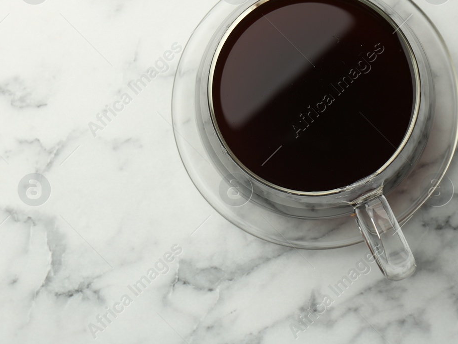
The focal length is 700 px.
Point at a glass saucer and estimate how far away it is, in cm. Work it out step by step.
Location: (328, 226)
Endpoints: (183, 160), (451, 62)
Size in the image = √((451 - 183)² + (160 - 62)²) = 285 px
Real size ≈ 13.8 cm
Depth = focal length × real size / size in the image = 700 × 13.8 / 285 = 33.9 cm
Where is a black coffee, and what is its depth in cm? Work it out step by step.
Location: (313, 90)
Endpoints: (215, 115), (411, 68)
Size in the image = √((411 - 215)² + (115 - 68)²) = 202 px
Real size ≈ 8.4 cm
Depth = focal length × real size / size in the image = 700 × 8.4 / 202 = 29.1 cm
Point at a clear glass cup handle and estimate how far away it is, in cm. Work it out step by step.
Location: (384, 238)
Endpoints: (366, 199), (404, 277)
Size in the image = √((404 - 366)² + (277 - 199)²) = 87 px
Real size ≈ 3.7 cm
Depth = focal length × real size / size in the image = 700 × 3.7 / 87 = 29.8 cm
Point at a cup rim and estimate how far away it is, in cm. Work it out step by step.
Location: (408, 54)
Endpoints: (224, 31), (406, 143)
Size in the image = √((406 - 224)² + (143 - 31)²) = 214 px
Real size ≈ 8.9 cm
Depth = focal length × real size / size in the image = 700 × 8.9 / 214 = 29.1 cm
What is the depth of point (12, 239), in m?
0.364
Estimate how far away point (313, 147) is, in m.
0.289
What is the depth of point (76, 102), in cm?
36.1
